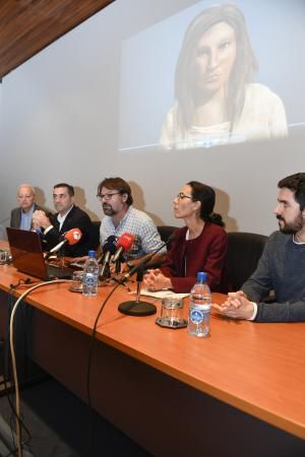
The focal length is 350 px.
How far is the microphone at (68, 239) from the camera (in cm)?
170.9
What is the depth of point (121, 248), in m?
1.41
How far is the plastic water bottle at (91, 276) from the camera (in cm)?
143.7
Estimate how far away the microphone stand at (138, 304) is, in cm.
122.5
